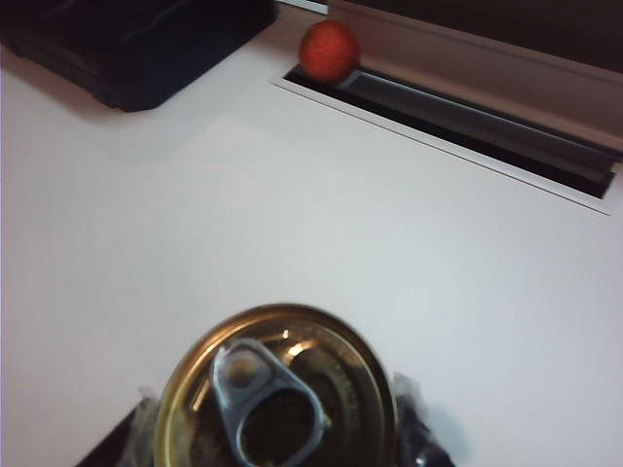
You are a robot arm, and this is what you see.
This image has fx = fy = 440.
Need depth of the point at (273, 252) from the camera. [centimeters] 39.7 centimeters from the camera.
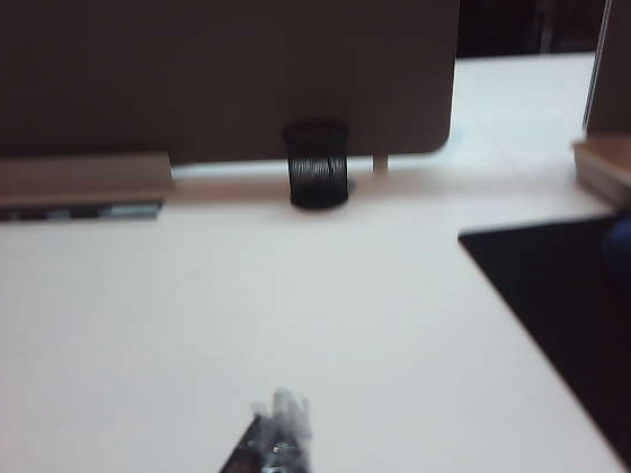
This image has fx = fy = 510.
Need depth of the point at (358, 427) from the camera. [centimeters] 39.1 centimeters from the camera.
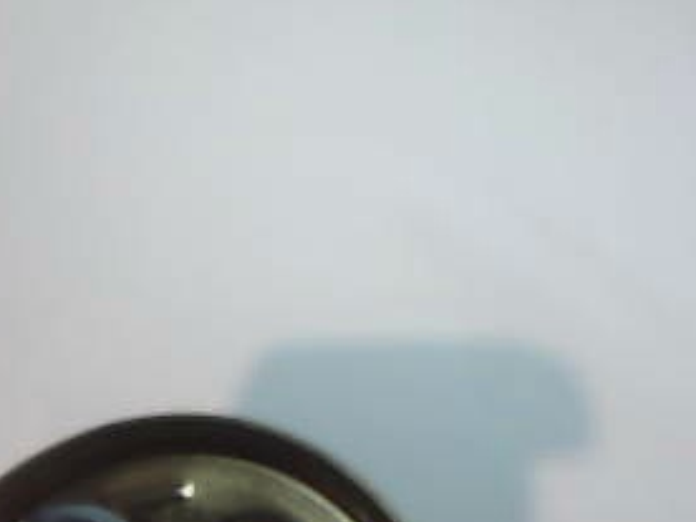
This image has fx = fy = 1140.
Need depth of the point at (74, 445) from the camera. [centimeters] 10.6 centimeters from the camera.
